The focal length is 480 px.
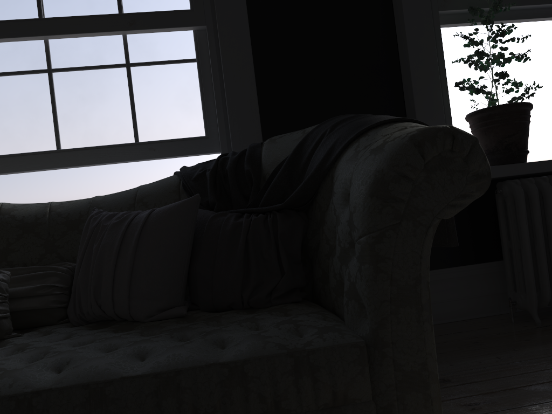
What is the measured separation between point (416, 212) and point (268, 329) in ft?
1.69

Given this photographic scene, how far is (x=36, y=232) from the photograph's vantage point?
2.04m

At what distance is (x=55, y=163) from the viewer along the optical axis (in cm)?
265

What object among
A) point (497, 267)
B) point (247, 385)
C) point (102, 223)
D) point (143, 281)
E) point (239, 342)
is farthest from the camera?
point (497, 267)

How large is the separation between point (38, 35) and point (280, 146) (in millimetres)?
1600

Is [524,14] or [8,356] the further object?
[524,14]

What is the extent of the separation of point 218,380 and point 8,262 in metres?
1.28

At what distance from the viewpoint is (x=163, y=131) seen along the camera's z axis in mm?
2758

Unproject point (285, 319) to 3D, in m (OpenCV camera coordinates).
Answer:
(0.03, 0.30, 1.41)

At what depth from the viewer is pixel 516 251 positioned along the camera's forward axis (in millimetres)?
2754

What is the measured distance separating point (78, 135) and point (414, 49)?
202cm

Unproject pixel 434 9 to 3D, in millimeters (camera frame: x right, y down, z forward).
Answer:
(963, -1257, 2909)

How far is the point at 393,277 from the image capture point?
1.21 metres

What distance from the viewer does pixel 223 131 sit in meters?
2.72

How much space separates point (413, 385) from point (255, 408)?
1.31 feet

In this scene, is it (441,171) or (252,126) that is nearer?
(441,171)

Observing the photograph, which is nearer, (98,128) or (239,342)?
(239,342)

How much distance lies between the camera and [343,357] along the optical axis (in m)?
1.19

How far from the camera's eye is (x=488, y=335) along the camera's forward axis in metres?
2.58

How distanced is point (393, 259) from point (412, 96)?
1.92 metres

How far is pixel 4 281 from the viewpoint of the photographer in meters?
1.73

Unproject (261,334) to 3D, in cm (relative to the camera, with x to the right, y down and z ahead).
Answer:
(-4, 32, 128)

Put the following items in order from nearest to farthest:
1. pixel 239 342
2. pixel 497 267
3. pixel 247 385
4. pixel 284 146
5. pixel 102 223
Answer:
pixel 247 385 < pixel 239 342 < pixel 102 223 < pixel 284 146 < pixel 497 267
